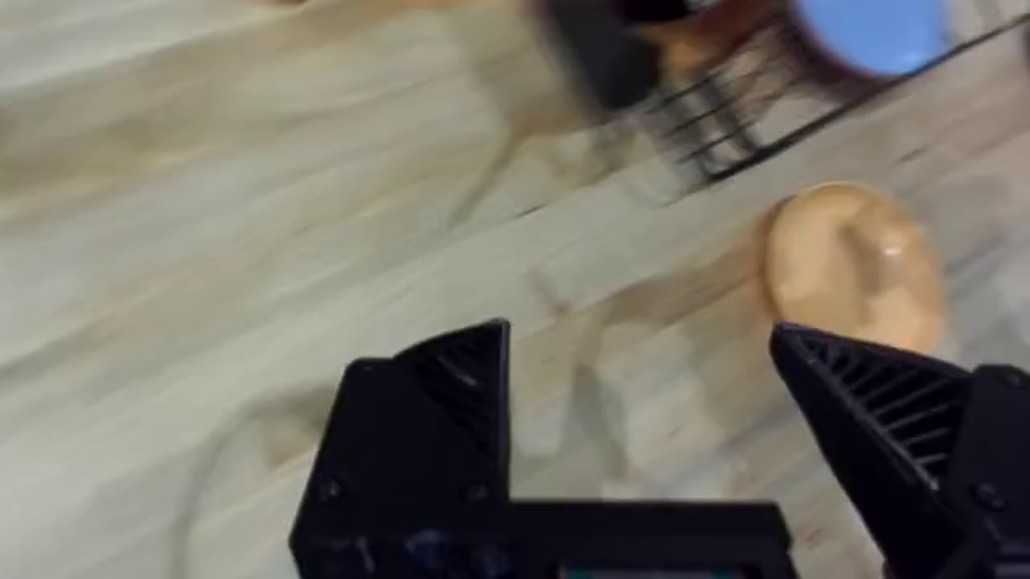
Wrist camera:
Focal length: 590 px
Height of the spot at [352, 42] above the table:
0.0 cm.
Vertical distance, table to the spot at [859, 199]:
1.8 cm.
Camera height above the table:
43.9 cm.
